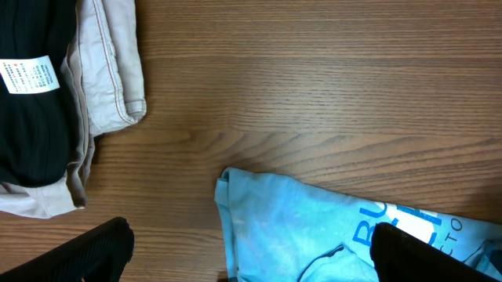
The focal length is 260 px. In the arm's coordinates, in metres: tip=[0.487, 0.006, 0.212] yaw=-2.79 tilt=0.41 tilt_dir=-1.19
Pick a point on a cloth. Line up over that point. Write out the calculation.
Cloth: at (290, 220)
Spot straight below the gripper: (252, 160)
Offset right in the image ≈ 0.043 m
Offset up in the image ≈ -0.065 m
Image right, in the arm's axes = (cos(yaw), sin(yaw)) = (cos(-2.79), sin(-2.79)) = (-0.939, -0.344)
Image up, in the arm's axes = (-sin(yaw), cos(yaw)) = (0.344, -0.939)
Move = offset right * image right + offset up * image up = 0.043 * (-0.939, -0.344) + (-0.065) * (0.344, -0.939) = (-0.063, 0.046) m
Target = tip + move = (0.487, 0.006) + (-0.063, 0.046) = (0.424, 0.052) m
Length of the move = sqrt((-0.063)^2 + 0.046^2) = 0.078 m
Lined up before the move (within 0.02 m)? 0.078 >= 0.02, so no
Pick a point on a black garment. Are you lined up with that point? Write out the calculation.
Black garment: at (39, 128)
Spot straight below the gripper: (252, 160)
Offset right in the image ≈ -0.177 m
Offset up in the image ≈ 0.037 m
Image right, in the arm's axes = (cos(yaw), sin(yaw)) = (cos(-2.79), sin(-2.79)) = (-0.939, -0.344)
Image up, in the arm's axes = (-sin(yaw), cos(yaw)) = (0.344, -0.939)
Move = offset right * image right + offset up * image up = -0.177 * (-0.939, -0.344) + 0.037 * (0.344, -0.939) = (0.179, 0.026) m
Target = tip + move = (0.487, 0.006) + (0.179, 0.026) = (0.666, 0.032) m
Length of the move = sqrt(0.179^2 + 0.026^2) = 0.181 m
Lined up (within 0.02 m)? 0.181 >= 0.02, so no
